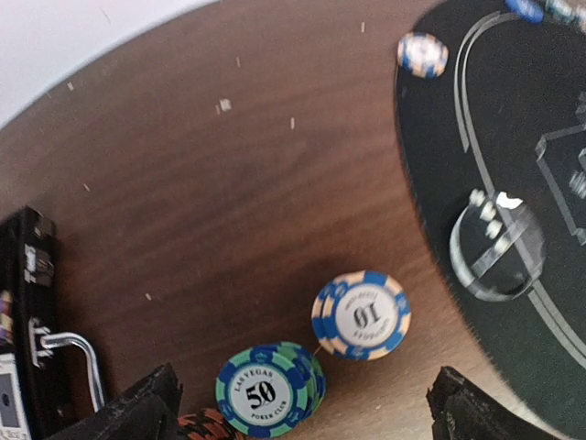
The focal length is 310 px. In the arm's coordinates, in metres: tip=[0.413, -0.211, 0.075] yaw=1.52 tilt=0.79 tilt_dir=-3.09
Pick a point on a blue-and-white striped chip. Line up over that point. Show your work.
Blue-and-white striped chip: at (367, 309)
Going straight down, the gripper lands at: (311, 378)
Error right in the picture ~ 0.025 m
Error up in the picture ~ 0.030 m
Picture right, in the arm's axes = (cos(yaw), sin(yaw)) = (cos(1.52), sin(1.52)) = (0.051, 0.999)
Picture up, in the arm's axes = (-sin(yaw), cos(yaw)) = (-0.999, 0.051)
Move = error right * picture right + error up * picture up = 0.025 * (0.051, 0.999) + 0.030 * (-0.999, 0.051) = (-0.029, 0.027) m
New position = tip + move = (0.413, -0.211) + (-0.029, 0.027) = (0.384, -0.184) m
Length of the move = sqrt((-0.029)**2 + 0.027**2) = 0.040 m
Already lined up (within 0.02 m)? 0.040 >= 0.02, so no
